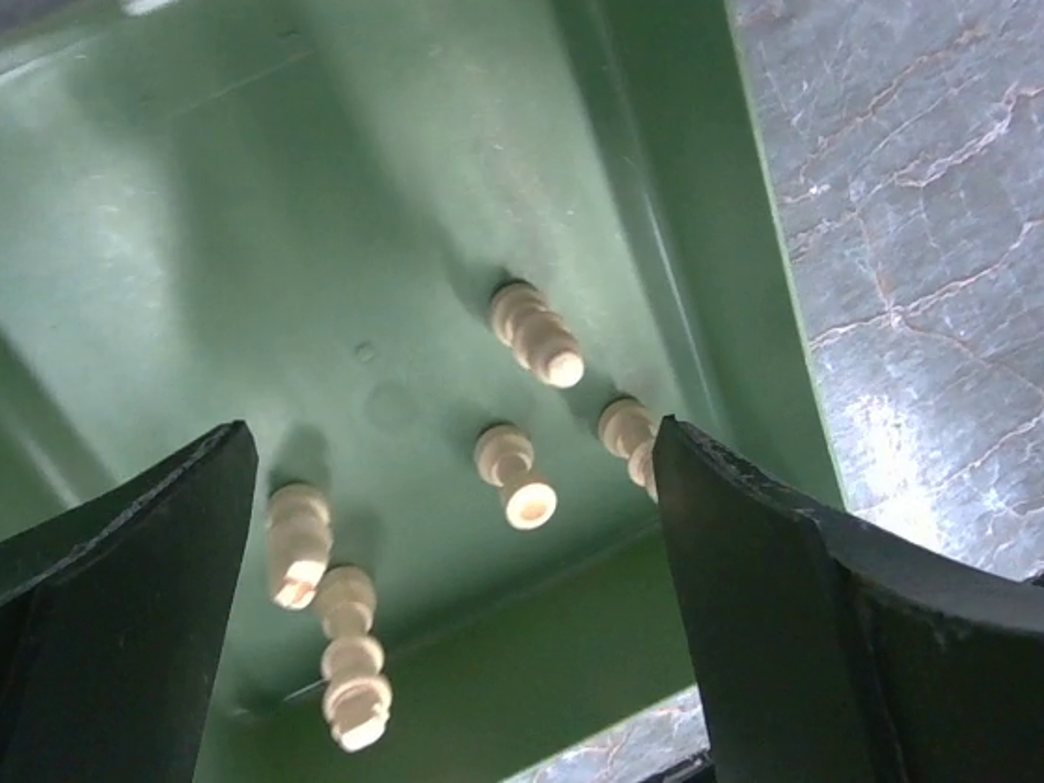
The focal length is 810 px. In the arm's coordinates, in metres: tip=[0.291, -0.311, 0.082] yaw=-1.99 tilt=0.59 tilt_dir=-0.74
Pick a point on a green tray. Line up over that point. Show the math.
Green tray: at (179, 219)
Going straight down, the gripper lands at: (401, 326)
Offset right in the image ~ -0.053 m
Offset up in the image ~ 0.031 m
Image right, in the arm's axes = (cos(yaw), sin(yaw)) = (cos(-1.99), sin(-1.99)) = (-0.407, -0.913)
Image up, in the arm's axes = (-sin(yaw), cos(yaw)) = (0.913, -0.407)
Move = offset right * image right + offset up * image up = -0.053 * (-0.407, -0.913) + 0.031 * (0.913, -0.407) = (0.050, 0.036) m
Goal = tip + move = (0.291, -0.311) + (0.050, 0.036) = (0.341, -0.275) m
Length of the move = sqrt(0.050**2 + 0.036**2) = 0.062 m
Lined up before the move (within 0.02 m)? 0.062 >= 0.02, so no
